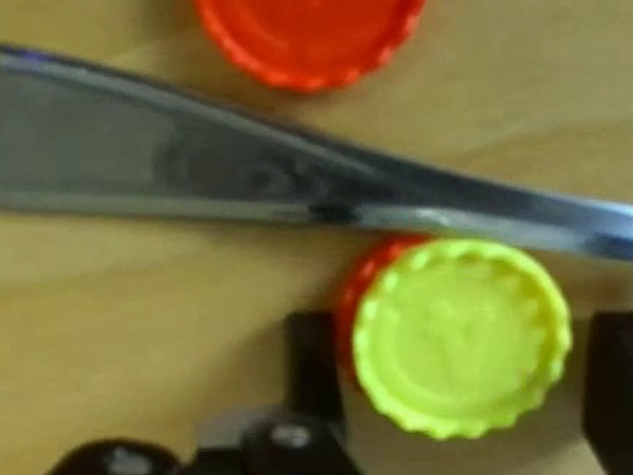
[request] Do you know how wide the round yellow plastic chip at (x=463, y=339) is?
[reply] 35 mm wide.
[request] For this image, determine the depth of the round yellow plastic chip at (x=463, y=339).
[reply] It's 162 mm away.
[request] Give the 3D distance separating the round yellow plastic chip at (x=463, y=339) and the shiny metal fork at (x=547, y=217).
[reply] The distance is about 23 mm.
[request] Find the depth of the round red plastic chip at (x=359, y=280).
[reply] 161 mm.
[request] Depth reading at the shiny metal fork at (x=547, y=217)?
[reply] Roughly 154 mm.
